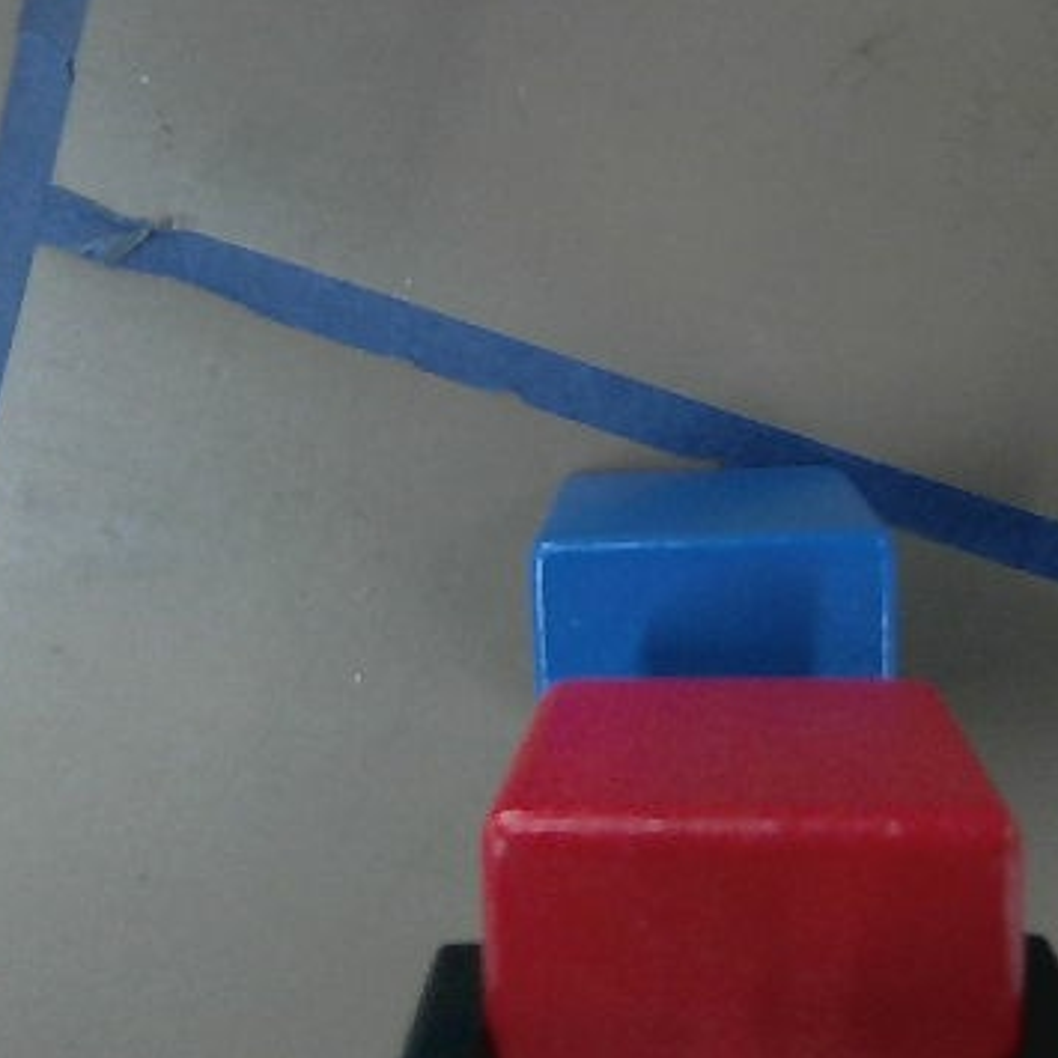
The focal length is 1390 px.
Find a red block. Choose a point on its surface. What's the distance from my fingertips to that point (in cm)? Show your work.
Where the fingertips would meet: pixel (736, 1014), depth ~ 16.0 cm
Red block: pixel (752, 880), depth ~ 12.9 cm
Ahead = object depth - fingertip depth = 12.9 - 16.0 = -3.1 cm
Right of the fingertips ~ -0.1 cm
Down from the fingertips ~ -2.4 cm
Straight-line distance = sqrt(ahead**2 + right**2 + down**2) = sqrt((-3.1)**2 + (-0.1)**2 + (-2.4)**2) = 3.9 cm
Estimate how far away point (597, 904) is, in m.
0.130
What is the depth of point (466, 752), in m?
0.246
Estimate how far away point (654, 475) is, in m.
0.230
